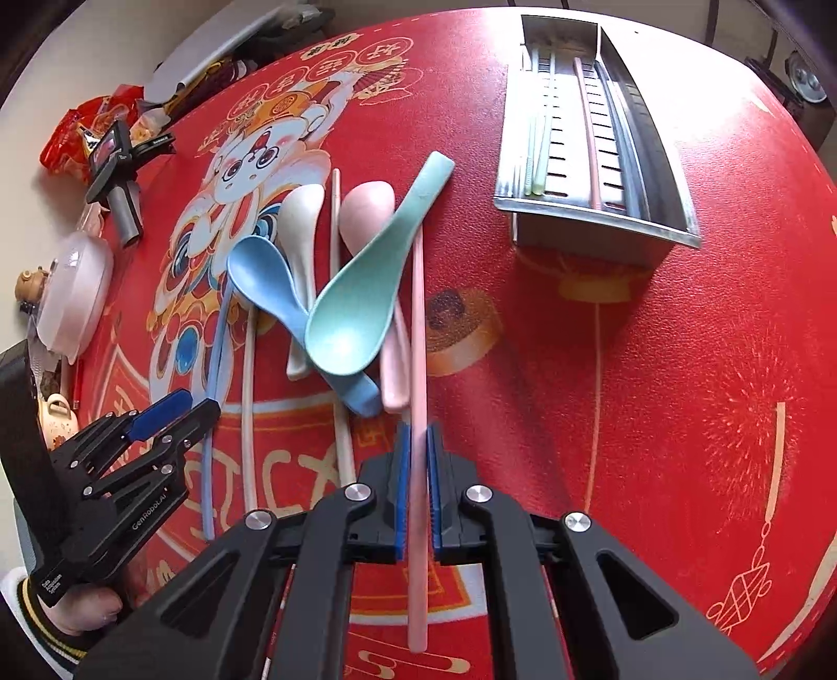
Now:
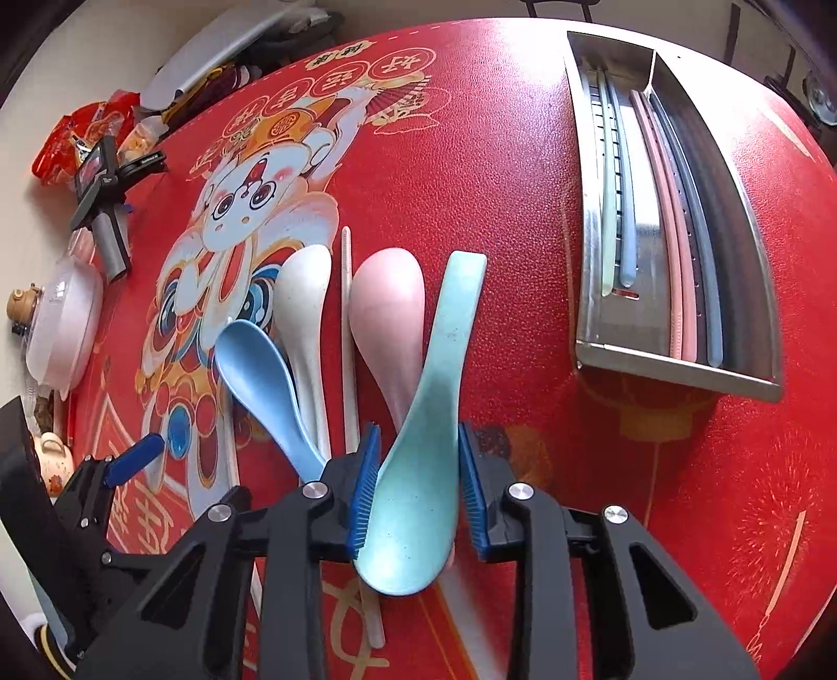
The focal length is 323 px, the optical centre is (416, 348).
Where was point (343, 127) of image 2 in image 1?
[334, 102]
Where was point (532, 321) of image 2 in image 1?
[478, 216]
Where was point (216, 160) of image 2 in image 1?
[223, 138]
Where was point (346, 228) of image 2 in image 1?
[336, 170]
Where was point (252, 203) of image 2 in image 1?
[258, 164]
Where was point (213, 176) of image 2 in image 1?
[221, 149]
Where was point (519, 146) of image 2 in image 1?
[474, 105]
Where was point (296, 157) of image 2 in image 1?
[295, 127]
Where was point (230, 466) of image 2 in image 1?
[230, 362]
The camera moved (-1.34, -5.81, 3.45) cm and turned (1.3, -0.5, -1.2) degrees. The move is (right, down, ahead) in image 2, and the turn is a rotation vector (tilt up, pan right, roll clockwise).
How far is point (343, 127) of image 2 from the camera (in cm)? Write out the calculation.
Same point in image 1: (334, 102)
Lens distortion: too large to triangulate
Depth ~ 21.7 cm
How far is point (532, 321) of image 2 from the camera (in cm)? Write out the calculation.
Same point in image 1: (478, 216)
Lens distortion: too large to triangulate
Depth ~ 13.7 cm
